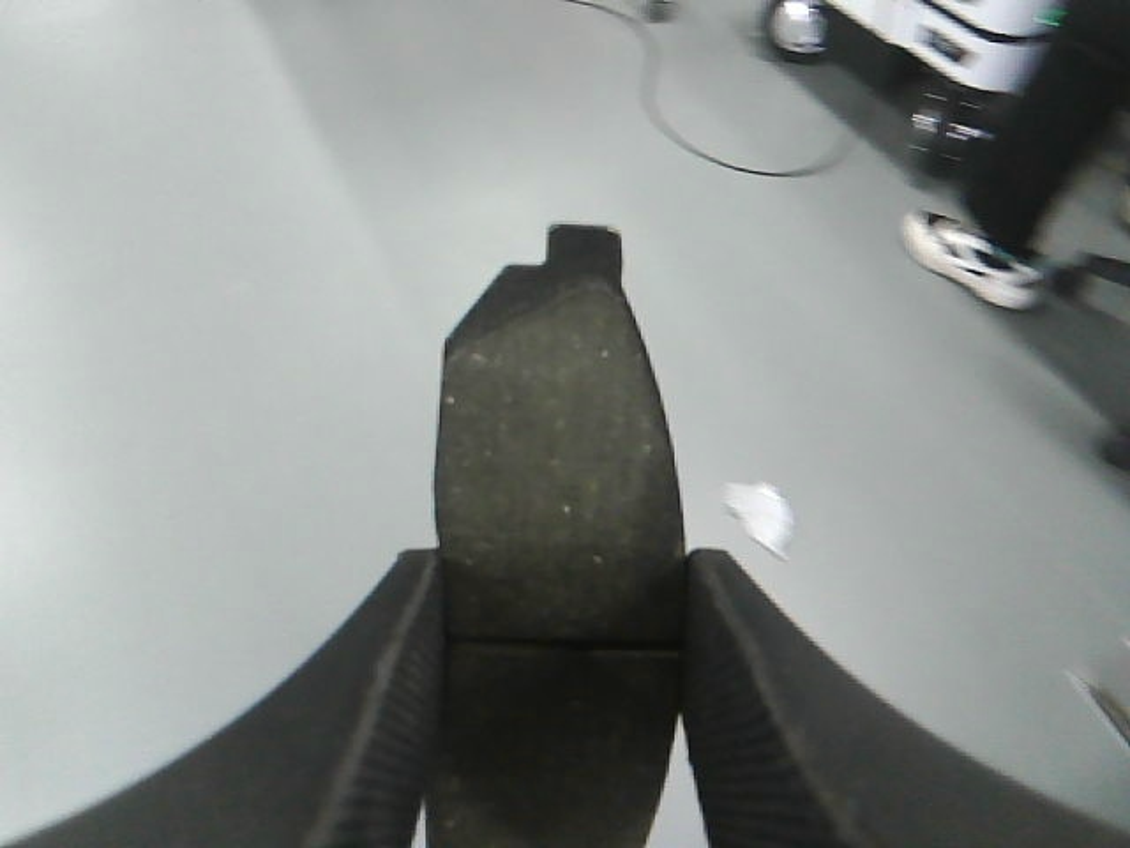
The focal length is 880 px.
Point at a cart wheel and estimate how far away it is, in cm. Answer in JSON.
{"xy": [795, 25], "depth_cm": 220.5}
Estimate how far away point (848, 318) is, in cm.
160.7
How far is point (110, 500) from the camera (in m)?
1.34
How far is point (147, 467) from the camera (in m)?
1.38
